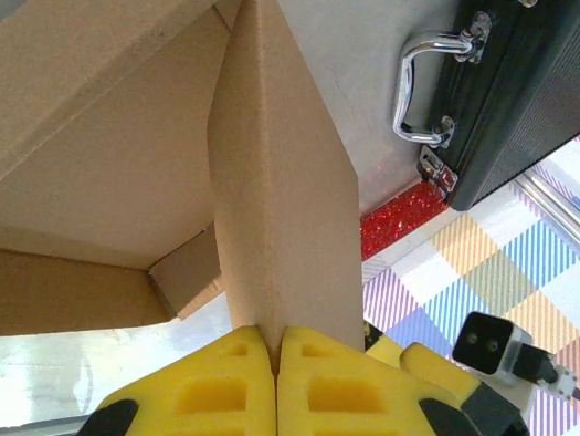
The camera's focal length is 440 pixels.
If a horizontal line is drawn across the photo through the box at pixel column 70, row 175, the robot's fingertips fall below it.
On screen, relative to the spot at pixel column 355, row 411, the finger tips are higher.
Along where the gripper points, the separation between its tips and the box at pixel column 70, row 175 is 0.083 meters.
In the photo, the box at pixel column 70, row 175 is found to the left of the gripper.
